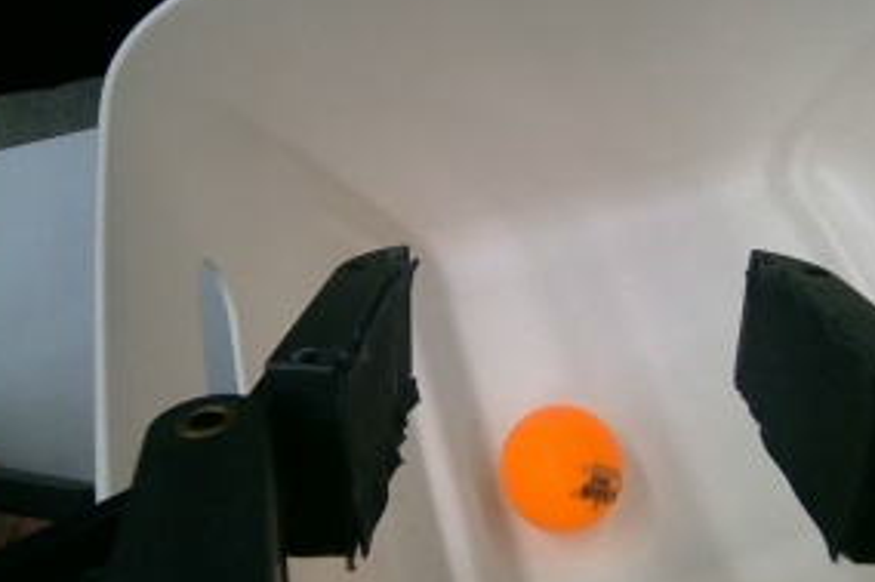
The orange ball measures 0.042 m across.
